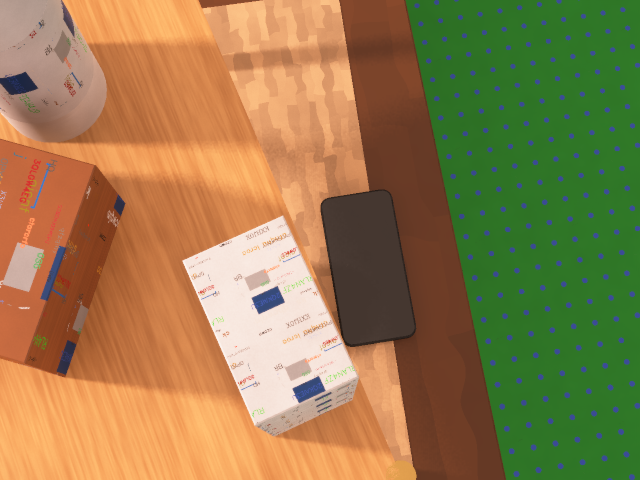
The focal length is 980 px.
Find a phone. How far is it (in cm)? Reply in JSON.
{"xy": [367, 268], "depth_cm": 99.5}
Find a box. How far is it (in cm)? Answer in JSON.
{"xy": [273, 327], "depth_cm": 49.6}
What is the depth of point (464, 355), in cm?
98.3
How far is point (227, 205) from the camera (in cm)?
68.4
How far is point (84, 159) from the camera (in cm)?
69.3
